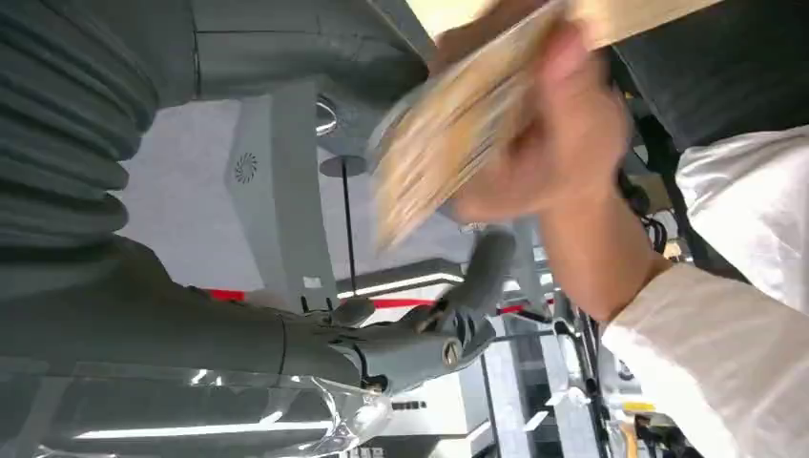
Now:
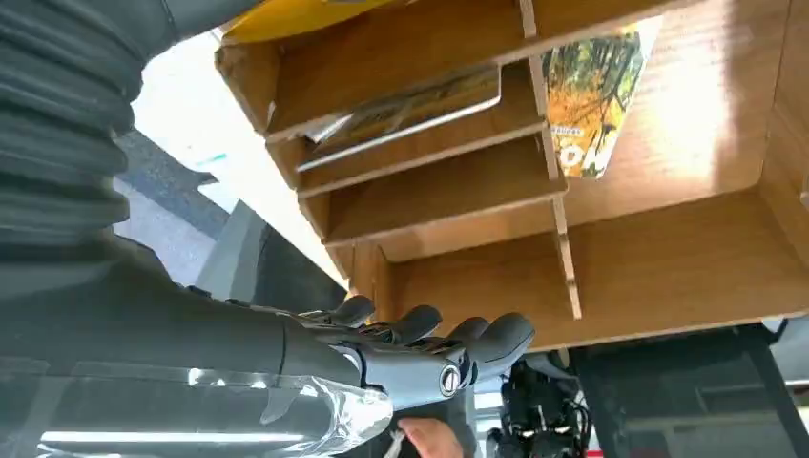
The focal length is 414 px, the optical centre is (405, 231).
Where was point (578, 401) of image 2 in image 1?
[651, 216]
